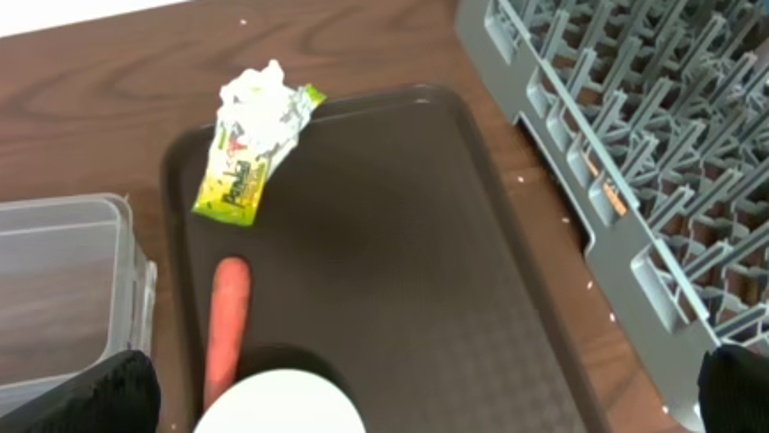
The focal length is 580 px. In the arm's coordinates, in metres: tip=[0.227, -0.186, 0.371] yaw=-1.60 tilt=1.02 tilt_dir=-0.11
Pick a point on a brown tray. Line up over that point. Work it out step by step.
Brown tray: at (400, 304)
Where the gripper would land: below the image
Offset right in the image: about 0.025 m
Offset up in the image: about 0.145 m
Image right, in the arm's axes = (cos(yaw), sin(yaw)) = (cos(-1.60), sin(-1.60)) = (-0.029, -1.000)
Image up, in the arm's axes = (-sin(yaw), cos(yaw)) = (1.000, -0.029)
Move = offset right * image right + offset up * image up = 0.025 * (-0.029, -1.000) + 0.145 * (1.000, -0.029) = (0.144, -0.029) m
Target = tip + move = (0.227, -0.186) + (0.144, -0.029) = (0.371, -0.215) m
Distance to move = sqrt(0.144^2 + (-0.029)^2) = 0.147 m
Lined up to begin with (within 0.02 m)? 0.147 >= 0.02, so no
